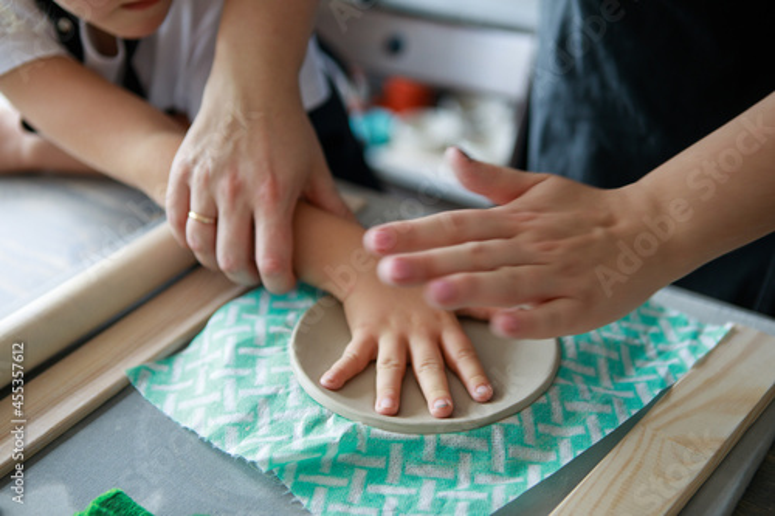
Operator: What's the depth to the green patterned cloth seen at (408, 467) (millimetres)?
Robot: Approximately 545 mm.
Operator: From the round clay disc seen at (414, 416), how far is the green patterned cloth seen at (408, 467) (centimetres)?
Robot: Somewhere around 3.2 cm.
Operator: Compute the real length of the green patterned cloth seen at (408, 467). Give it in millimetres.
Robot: 319 mm.
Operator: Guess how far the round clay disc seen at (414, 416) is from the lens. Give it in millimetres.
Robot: 565 mm from the camera.
